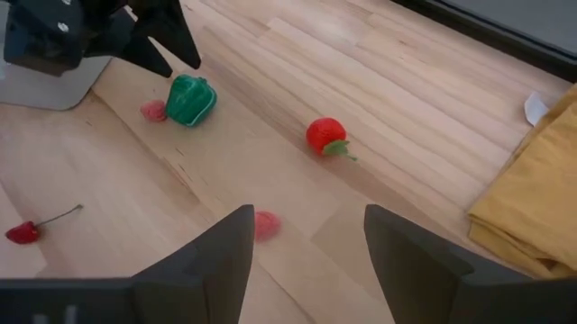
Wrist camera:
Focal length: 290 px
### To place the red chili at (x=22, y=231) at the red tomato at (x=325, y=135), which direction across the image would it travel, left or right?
right

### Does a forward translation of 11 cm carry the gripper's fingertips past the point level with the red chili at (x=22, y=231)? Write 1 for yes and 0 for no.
0

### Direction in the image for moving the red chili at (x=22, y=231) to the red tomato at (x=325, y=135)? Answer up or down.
up

